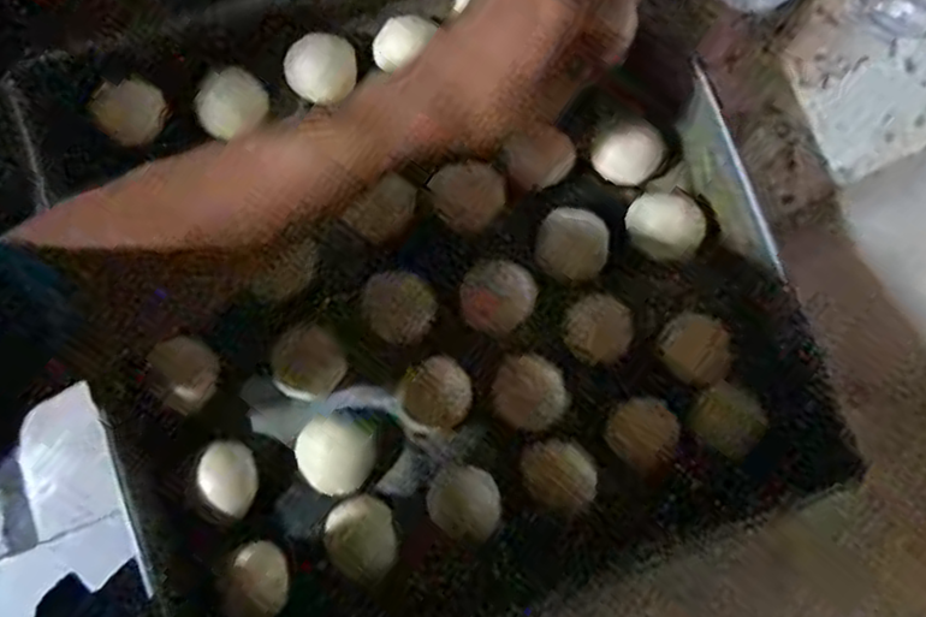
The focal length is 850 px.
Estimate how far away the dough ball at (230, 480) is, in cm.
51.7
